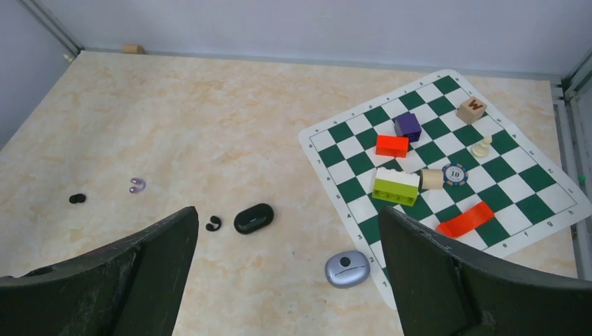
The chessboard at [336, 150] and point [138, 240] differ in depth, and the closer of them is point [138, 240].
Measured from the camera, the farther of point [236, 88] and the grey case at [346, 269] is point [236, 88].
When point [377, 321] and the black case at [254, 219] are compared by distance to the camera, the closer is point [377, 321].
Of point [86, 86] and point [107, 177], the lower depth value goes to point [107, 177].
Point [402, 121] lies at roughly fifty-one centimetres from the camera.
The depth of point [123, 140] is sixty-four centimetres.
